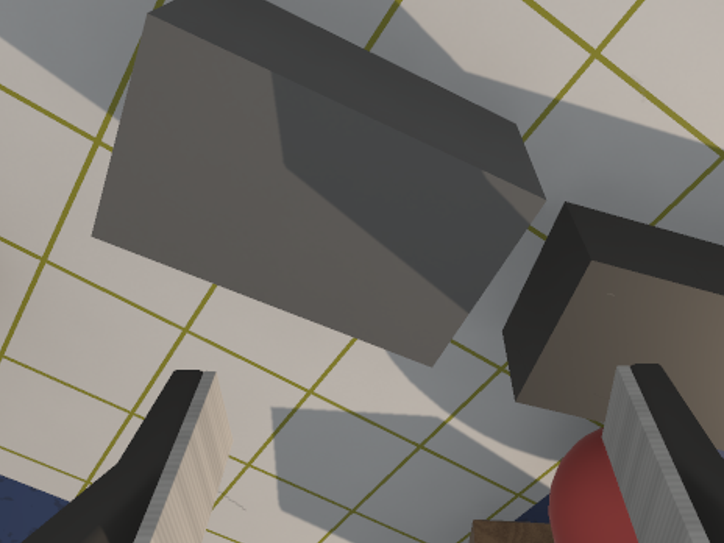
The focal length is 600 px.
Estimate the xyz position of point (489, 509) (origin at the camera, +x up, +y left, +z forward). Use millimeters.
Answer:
(-70, -38, 180)

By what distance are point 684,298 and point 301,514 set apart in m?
0.13

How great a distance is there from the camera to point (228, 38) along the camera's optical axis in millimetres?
83

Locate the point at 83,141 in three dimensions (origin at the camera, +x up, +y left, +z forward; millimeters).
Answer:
(26, 56, 124)

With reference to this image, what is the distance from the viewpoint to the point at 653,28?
102 millimetres

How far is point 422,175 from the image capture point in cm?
8.6

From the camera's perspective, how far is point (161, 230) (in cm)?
9.5

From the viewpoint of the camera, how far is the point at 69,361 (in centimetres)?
15.8

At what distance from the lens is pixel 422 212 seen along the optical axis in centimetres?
9.0

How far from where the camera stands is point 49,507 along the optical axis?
0.636 feet

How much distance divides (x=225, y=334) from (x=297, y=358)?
0.060ft

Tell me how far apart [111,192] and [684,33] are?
0.10 meters

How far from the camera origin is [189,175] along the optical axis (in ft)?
0.29

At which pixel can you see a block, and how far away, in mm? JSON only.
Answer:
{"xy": [312, 173], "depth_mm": 88}

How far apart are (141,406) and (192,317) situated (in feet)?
0.12
